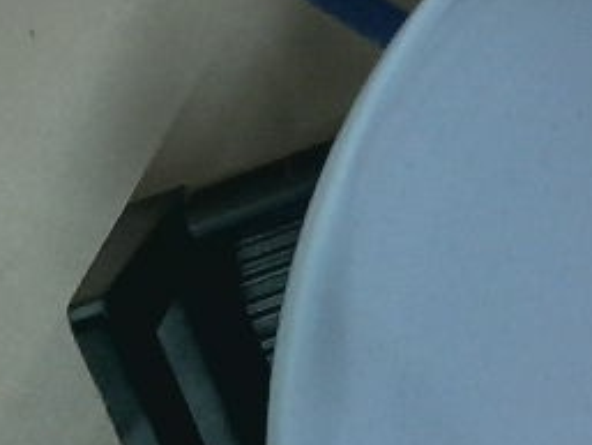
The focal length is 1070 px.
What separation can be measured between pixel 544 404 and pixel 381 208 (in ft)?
0.211

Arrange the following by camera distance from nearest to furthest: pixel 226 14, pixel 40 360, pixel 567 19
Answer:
pixel 567 19 → pixel 226 14 → pixel 40 360

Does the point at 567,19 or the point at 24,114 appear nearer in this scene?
the point at 567,19

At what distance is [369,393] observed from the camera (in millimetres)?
174

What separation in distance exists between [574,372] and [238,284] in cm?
8.5

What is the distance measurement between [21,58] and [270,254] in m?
0.077

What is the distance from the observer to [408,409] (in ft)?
0.601

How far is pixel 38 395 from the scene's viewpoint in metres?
0.276

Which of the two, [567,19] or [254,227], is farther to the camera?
[254,227]

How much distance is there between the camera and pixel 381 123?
152 millimetres

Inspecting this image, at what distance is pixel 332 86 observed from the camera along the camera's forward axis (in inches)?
10.08

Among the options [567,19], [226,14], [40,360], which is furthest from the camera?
[40,360]

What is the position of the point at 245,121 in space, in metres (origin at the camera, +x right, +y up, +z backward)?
(-0.012, 0.024, -0.256)

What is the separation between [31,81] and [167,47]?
0.113 feet

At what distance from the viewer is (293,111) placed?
10.10 inches

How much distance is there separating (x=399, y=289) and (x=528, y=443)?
0.049 meters

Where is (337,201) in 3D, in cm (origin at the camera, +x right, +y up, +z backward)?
(0.6, 0.3, -14.7)

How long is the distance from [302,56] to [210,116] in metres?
0.026

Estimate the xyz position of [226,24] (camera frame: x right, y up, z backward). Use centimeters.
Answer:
(-1.6, 4.7, -25.0)

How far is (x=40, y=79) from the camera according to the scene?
252 mm

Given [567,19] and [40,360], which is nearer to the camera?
[567,19]

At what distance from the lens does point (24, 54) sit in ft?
0.822

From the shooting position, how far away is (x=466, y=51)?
0.550 ft
